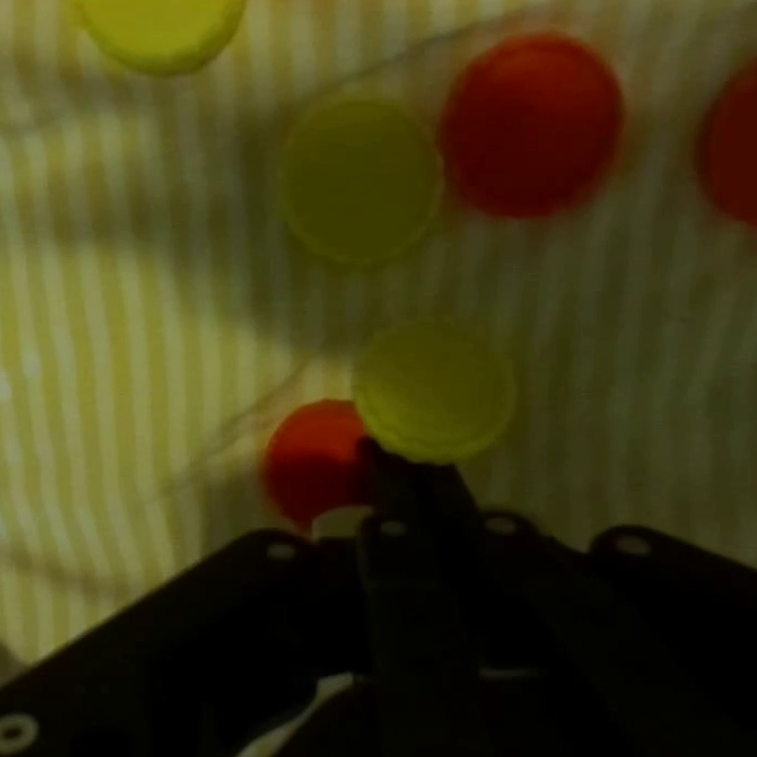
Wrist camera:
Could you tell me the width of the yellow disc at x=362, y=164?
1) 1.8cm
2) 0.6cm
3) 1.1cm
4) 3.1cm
4
